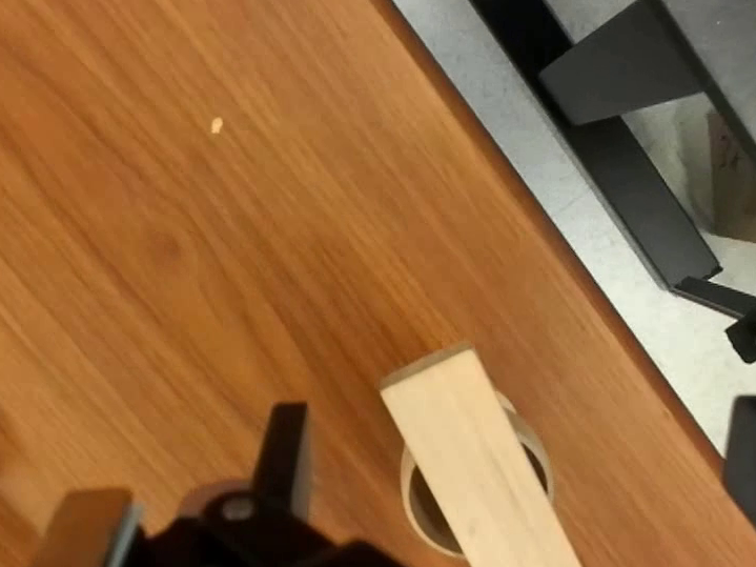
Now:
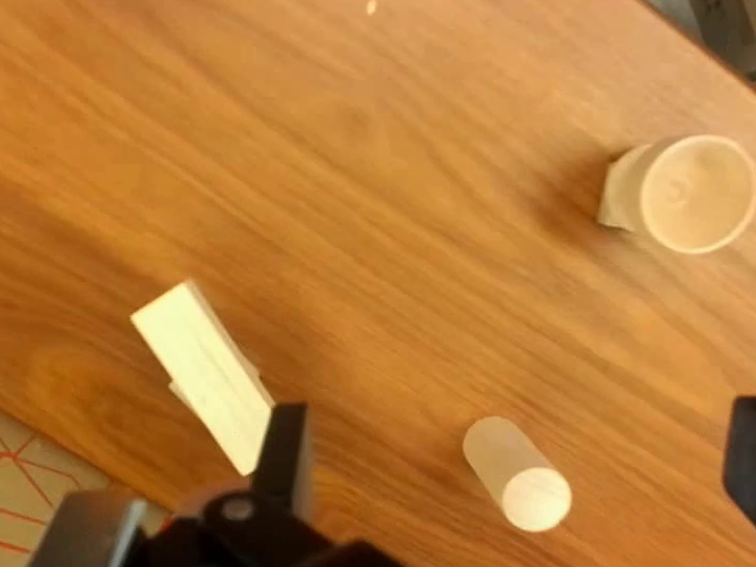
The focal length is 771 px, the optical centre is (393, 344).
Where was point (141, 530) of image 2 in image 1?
on the gripper
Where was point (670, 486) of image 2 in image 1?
out of view
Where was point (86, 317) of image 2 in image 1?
out of view
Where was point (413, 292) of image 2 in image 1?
[181, 459]
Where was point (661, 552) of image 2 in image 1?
out of view
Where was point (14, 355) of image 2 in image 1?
out of view
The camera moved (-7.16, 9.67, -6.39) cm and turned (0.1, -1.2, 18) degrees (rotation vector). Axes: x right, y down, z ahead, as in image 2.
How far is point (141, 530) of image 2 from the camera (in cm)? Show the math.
Match in image 1: it moves with the camera, so can't triangulate
Depth by eye ≈ 10.9 cm
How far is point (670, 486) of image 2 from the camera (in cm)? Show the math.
Match in image 1: out of view, so can't triangulate
Depth by eye ≈ 40.7 cm
